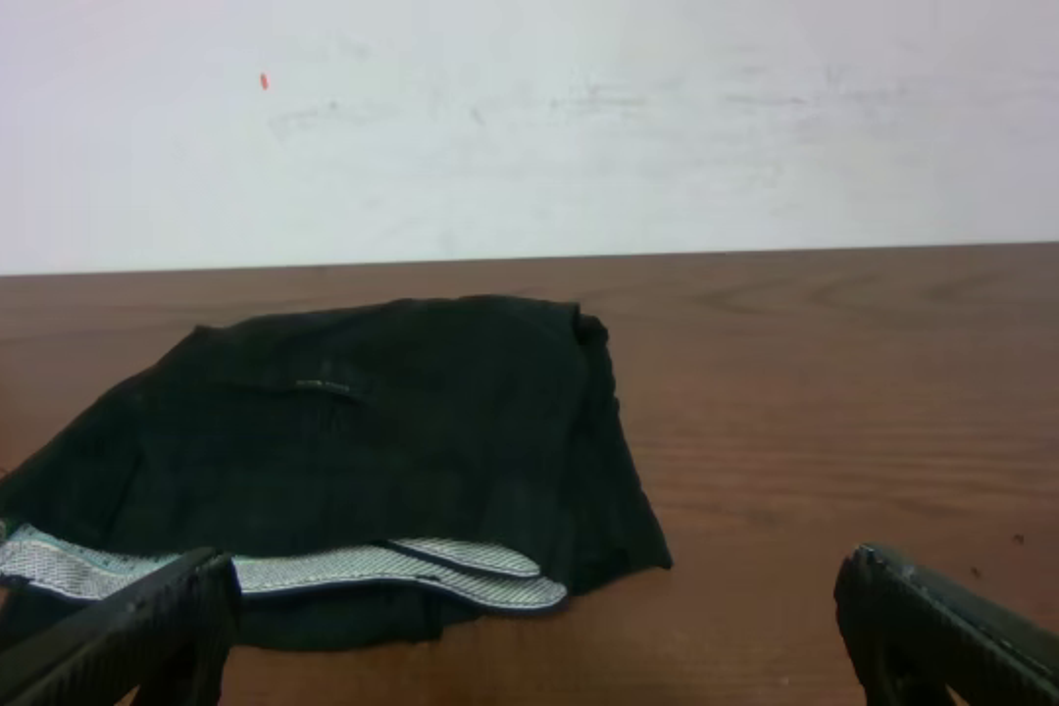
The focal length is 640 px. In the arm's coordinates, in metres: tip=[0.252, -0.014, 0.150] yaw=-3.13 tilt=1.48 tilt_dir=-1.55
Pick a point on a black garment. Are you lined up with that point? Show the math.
Black garment: pixel (383, 440)
Where the gripper would land if lowered vertically: below the picture
Offset right in the picture ≈ -0.074 m
Offset up in the picture ≈ 0.168 m
Picture right, in the arm's axes = (cos(yaw), sin(yaw)) = (cos(-3.13), sin(-3.13)) = (-1.000, -0.012)
Picture up, in the arm's axes = (-sin(yaw), cos(yaw)) = (0.012, -1.000)
Move = offset right × picture right + offset up × picture up = -0.074 × (-1.000, -0.012) + 0.168 × (0.012, -1.000) = (0.076, -0.167) m
New position = tip + move = (0.252, -0.014) + (0.076, -0.167) = (0.328, -0.181) m
Distance to move = √(0.076² + (-0.167)²) = 0.183 m
Lined up (within 0.02 m)? 0.183 ≥ 0.02, so no
